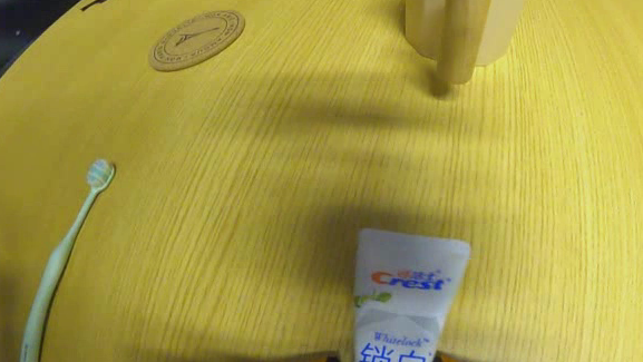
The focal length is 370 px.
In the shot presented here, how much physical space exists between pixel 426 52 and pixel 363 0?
0.110m

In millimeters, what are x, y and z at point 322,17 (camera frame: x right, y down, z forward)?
(-4, -158, 277)

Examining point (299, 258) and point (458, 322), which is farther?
point (299, 258)

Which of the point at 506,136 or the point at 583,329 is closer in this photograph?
the point at 583,329

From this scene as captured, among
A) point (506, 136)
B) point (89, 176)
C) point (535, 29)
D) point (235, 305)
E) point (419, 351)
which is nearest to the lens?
point (419, 351)

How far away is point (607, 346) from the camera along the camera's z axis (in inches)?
4.46

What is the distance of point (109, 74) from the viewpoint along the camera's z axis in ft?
0.974

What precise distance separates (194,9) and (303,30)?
161 mm

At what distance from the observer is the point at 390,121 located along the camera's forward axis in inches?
8.01

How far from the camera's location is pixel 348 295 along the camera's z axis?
155 millimetres

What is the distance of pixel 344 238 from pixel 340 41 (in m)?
0.172

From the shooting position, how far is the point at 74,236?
0.651ft

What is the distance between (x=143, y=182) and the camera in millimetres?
212

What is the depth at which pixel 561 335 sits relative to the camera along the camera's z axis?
124 millimetres

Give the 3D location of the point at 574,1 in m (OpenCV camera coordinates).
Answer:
(0.251, -0.226, 0.263)

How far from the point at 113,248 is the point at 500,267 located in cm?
21.7

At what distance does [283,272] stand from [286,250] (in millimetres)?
13

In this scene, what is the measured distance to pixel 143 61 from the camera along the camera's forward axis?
293 millimetres

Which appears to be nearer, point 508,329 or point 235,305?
point 508,329

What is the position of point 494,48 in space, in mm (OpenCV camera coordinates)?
(112, -105, 207)

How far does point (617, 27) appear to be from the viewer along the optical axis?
23.6cm

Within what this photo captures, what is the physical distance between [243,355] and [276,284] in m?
0.043

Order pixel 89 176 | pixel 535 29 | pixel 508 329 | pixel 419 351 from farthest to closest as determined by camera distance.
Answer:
pixel 535 29 > pixel 89 176 > pixel 508 329 > pixel 419 351
